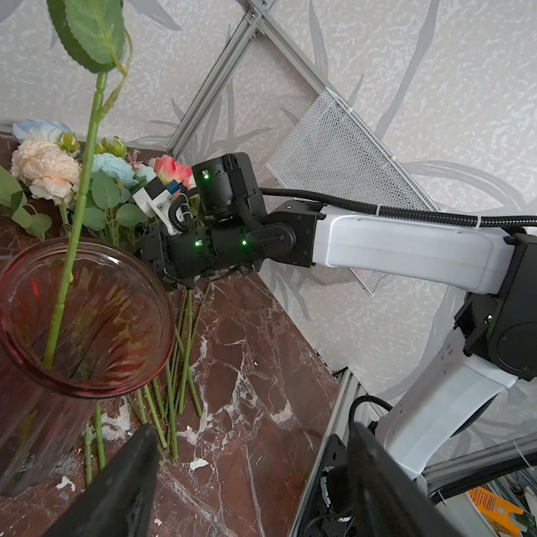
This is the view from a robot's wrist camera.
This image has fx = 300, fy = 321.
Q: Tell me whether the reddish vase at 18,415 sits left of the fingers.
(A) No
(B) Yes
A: (B)
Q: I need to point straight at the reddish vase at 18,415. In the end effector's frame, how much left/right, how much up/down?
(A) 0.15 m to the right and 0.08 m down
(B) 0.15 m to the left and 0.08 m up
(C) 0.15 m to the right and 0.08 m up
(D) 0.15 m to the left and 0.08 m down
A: (D)
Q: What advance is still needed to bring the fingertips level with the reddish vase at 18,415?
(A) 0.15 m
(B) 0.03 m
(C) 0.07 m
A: (C)
